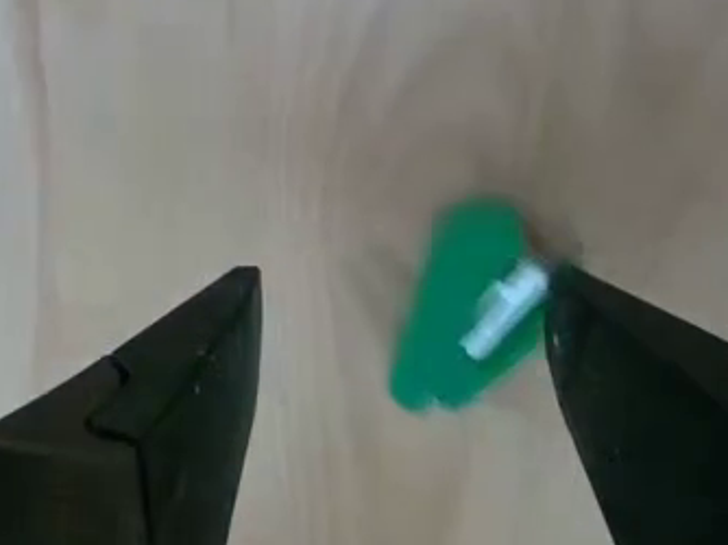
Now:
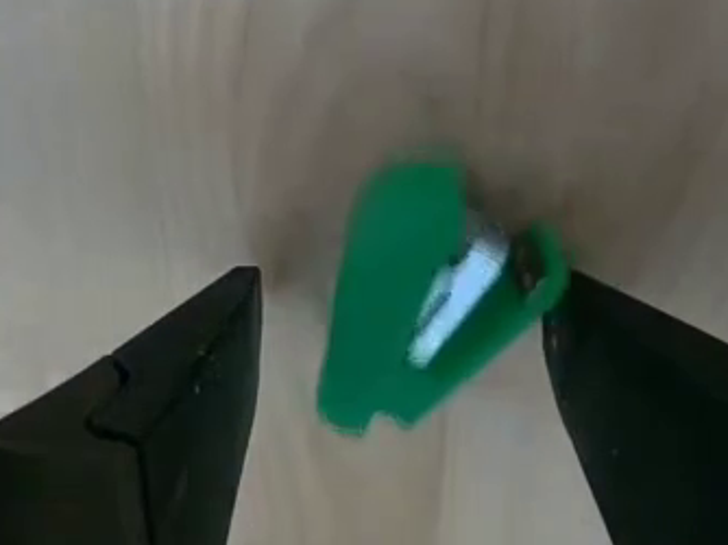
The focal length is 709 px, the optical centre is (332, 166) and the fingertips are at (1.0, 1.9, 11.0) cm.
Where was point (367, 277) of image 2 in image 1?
[432, 287]
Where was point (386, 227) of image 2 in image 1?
[446, 246]
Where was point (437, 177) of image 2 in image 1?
[489, 213]
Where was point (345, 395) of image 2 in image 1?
[413, 380]
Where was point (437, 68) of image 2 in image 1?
[490, 132]
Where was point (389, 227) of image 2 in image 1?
[447, 246]
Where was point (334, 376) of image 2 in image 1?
[404, 365]
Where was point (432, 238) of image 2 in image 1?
[484, 257]
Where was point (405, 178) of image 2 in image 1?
[462, 213]
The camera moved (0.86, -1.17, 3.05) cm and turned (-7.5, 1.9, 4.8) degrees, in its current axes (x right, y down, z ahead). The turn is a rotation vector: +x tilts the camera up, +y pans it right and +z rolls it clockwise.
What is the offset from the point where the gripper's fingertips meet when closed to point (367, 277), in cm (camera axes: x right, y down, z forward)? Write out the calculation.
In image 1: (432, 287)
Lens distortion: small
Corrected for the turn = (432, 287) rotated by (7.5, -1.9, -4.8) degrees = (413, 185)
Disparity in y = 185 − 277 = -92 px
Pixels from centre = 185 − 166 = 19 px
Depth = (focal length × move down − pixels from centre × move ahead) / disparity = (709 × (-1.17) − 19 × 3.05) / (-92) = (-829.53 − 57.95) / (-92) = -887.48 / (-92) = 9.6 cm
Right of the camera = (x − centre x) × depth / focal length = (367 − 332) × 9.6 / 709 = 0.5 cm
Down from the camera = (y − centre y) × depth / focal length = (277 − 166) × 9.6 / 709 = 1.5 cm
From the fingertips = (right, down, depth) − fingertips = (0.5, 1.5, 9.6) − (1.0, 1.9, 11.0) = (-0.5, -0.4, -1.4) cm
Between the fingers? yes
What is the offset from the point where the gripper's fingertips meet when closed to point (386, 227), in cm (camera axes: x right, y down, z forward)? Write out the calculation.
In image 1: (446, 246)
Lens distortion: small
Corrected for the turn = (446, 246) rotated by (7.5, -1.9, -4.8) degrees = (424, 144)
Disparity in y = 144 − 227 = -83 px
Pixels from centre = 144 − 166 = -22 px
Depth = (focal length × move down − pixels from centre × move ahead) / disparity = (709 × (-1.17) − (-22) × 3.05) / (-83) = (-829.53 − (-67.1)) / (-83) = -762.43 / (-83) = 9.2 cm
Right of the camera = (x − centre x) × depth / focal length = (386 − 332) × 9.2 / 709 = 0.7 cm
Down from the camera = (y − centre y) × depth / focal length = (227 − 166) × 9.2 / 709 = 0.8 cm
From the fingertips = (right, down, depth) − fingertips = (0.7, 0.8, 9.2) − (1.0, 1.9, 11.0) = (-0.3, -1.1, -1.8) cm
Between the fingers? maybe
